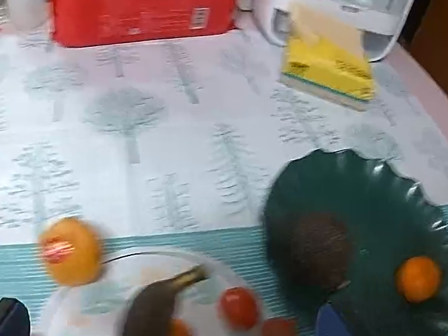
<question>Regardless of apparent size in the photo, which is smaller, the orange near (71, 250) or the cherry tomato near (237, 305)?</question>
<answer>cherry tomato</answer>
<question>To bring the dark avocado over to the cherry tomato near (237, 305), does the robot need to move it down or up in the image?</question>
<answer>down</answer>
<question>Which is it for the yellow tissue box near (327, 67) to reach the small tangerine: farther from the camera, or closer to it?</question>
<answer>closer</answer>
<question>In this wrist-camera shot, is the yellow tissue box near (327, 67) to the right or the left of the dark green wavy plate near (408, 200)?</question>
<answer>left</answer>
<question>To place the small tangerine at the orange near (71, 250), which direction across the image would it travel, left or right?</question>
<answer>left</answer>
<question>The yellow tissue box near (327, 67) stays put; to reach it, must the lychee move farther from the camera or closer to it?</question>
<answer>farther</answer>
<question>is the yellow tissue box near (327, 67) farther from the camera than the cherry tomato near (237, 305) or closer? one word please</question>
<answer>farther</answer>
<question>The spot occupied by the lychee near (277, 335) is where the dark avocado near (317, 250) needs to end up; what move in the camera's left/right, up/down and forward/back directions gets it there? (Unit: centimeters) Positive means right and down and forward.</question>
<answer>-3.7, 6.4, -1.8</answer>
